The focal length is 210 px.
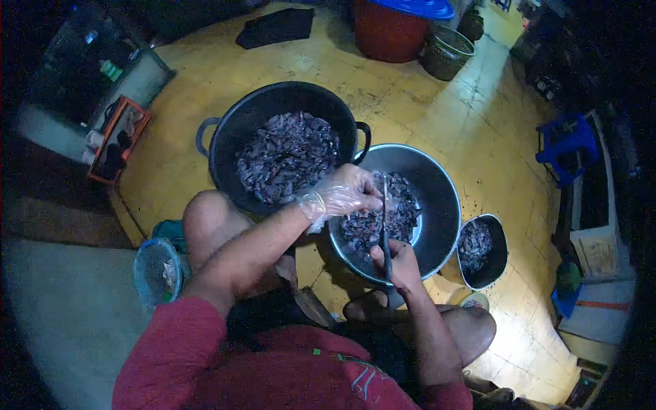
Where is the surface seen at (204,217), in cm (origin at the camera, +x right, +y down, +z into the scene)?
(-21.5, 0.2, 34.0)

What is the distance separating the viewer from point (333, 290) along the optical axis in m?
0.730

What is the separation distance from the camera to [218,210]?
0.347 metres

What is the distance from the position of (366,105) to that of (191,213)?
0.839 m

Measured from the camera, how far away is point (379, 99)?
84.5cm

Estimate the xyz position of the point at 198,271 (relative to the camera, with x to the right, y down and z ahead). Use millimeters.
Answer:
(-203, 90, 294)

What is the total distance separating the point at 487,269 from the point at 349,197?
751mm

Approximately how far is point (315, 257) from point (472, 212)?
2.292 ft

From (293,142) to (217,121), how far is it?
10.10 inches

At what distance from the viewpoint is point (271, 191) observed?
0.591m

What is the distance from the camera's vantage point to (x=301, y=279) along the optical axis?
0.755 m

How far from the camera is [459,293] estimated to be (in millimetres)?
702

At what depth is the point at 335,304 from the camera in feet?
2.375

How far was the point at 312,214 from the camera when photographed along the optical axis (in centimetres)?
31.6

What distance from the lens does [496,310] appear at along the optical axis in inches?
26.29

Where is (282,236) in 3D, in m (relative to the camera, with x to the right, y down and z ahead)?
(-0.062, 0.031, 0.320)
